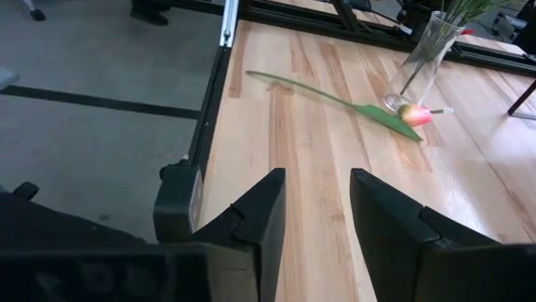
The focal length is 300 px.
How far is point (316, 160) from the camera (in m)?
0.349
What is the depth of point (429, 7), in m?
0.578
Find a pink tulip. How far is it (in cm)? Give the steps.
Location: (414, 114)
Opposite edges: (398, 115), (431, 115)
Span in pixels = 431 − 398 = 33 px
Actual span ≈ 4.4 cm
Depth = focal length × actual span / span in pixels = 300 × 4.4 / 33 = 40.0 cm
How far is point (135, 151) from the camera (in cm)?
126.9
